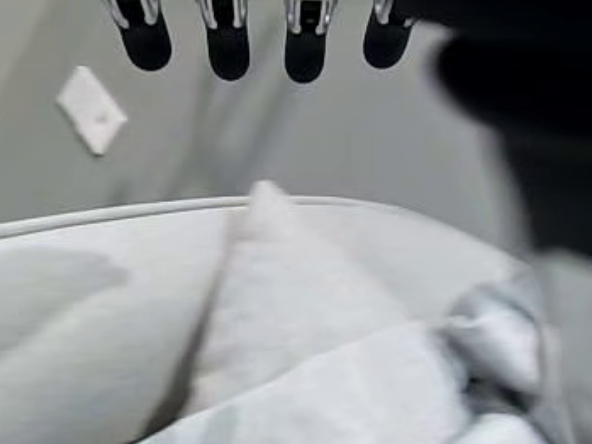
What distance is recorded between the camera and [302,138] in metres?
0.746

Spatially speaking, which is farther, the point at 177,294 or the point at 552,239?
the point at 177,294

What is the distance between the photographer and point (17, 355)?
0.228 m

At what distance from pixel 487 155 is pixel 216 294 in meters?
0.426

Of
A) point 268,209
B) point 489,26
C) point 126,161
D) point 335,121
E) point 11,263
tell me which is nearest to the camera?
point 489,26

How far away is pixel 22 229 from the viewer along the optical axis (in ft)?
0.817

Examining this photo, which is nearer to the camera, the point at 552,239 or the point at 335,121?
the point at 552,239

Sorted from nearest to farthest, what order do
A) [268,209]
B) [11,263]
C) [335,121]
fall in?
[11,263]
[268,209]
[335,121]

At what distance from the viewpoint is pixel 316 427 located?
0.228m

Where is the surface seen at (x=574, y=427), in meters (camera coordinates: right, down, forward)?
(0.101, 0.074, 0.197)

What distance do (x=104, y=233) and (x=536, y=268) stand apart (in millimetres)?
207

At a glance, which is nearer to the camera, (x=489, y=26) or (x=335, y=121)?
(x=489, y=26)

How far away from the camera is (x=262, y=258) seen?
0.301 m

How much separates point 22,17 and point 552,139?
123.2 cm

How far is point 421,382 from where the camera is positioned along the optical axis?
23.8cm

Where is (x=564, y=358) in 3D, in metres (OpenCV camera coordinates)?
(0.078, 0.039, 0.157)

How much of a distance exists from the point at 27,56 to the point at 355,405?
1181mm

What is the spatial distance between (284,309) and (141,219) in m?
0.089

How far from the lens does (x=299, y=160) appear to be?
2.453 ft

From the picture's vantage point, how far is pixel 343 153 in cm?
70.6

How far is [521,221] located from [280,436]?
17.5 cm

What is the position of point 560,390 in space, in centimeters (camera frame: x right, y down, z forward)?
(8.9, 5.6, 18.2)

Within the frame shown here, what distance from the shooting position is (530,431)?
227 millimetres
